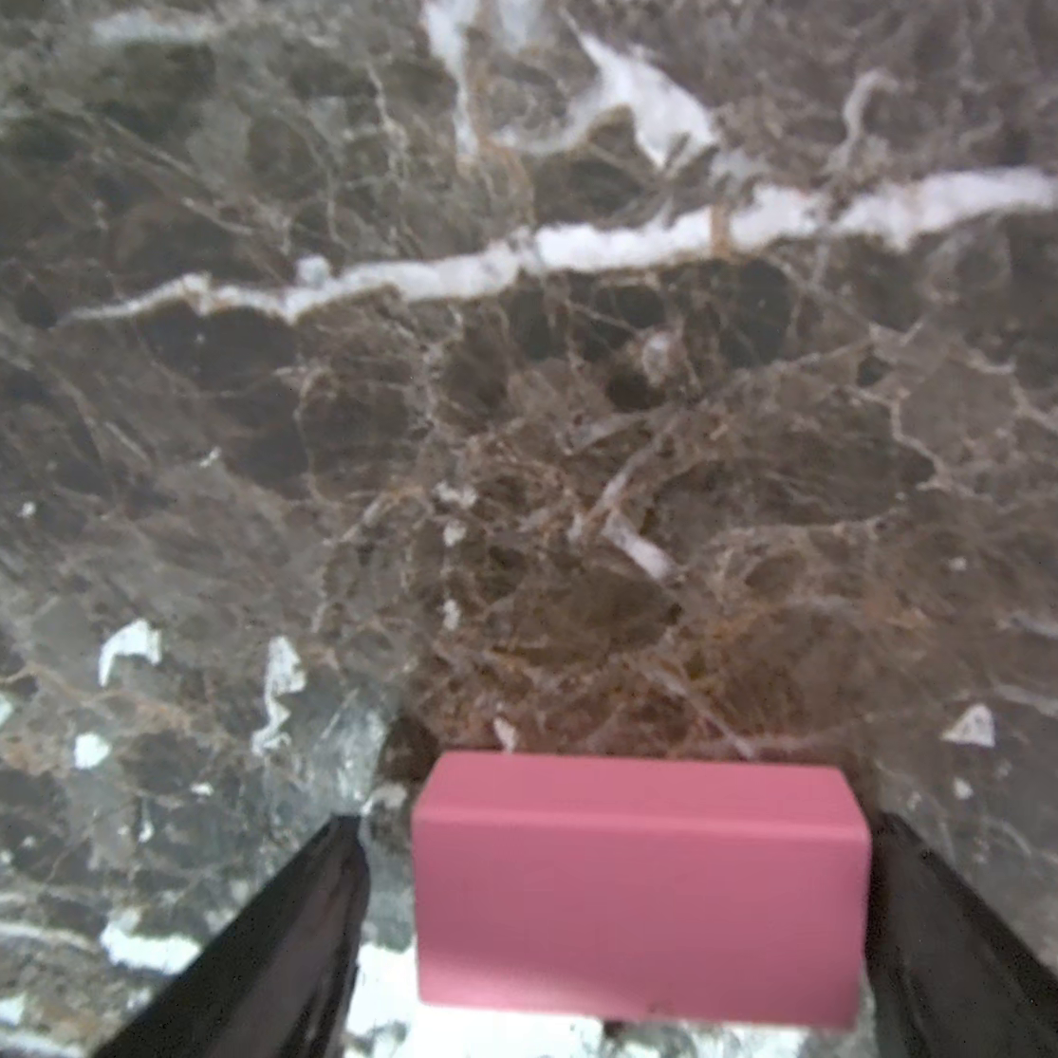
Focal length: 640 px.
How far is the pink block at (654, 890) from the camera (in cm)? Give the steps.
True size ≈ 5.9 cm
Edge pixels: (415, 880), (865, 900)
Apparent size = √((865 − 415)² + (900 − 880)²) = 450 px
Depth = focal length × true size / apparent size = 640 × 5.9 / 450 = 8.4 cm
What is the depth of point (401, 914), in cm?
10.4
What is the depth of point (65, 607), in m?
0.100
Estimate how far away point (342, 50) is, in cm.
8.5
